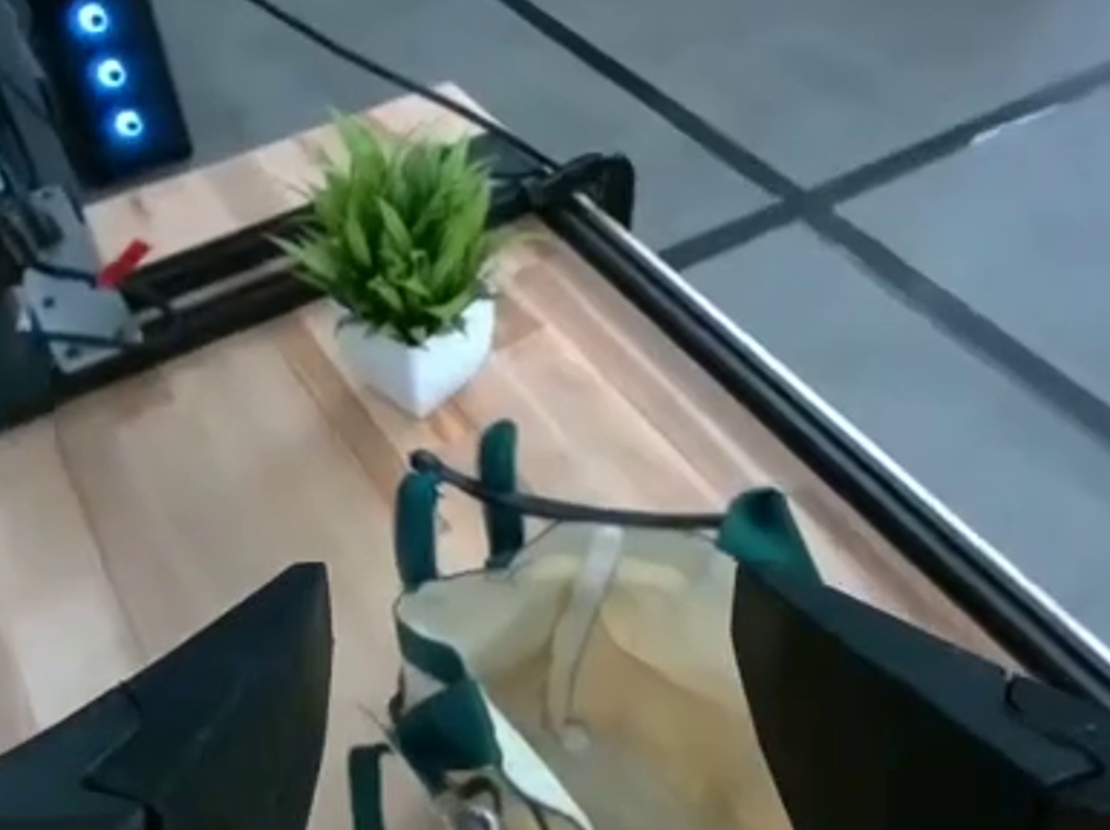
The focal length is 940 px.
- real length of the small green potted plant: 14.5 cm
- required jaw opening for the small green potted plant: 9.4 cm
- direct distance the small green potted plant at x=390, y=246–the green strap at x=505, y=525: 18.4 cm
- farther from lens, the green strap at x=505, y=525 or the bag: the bag
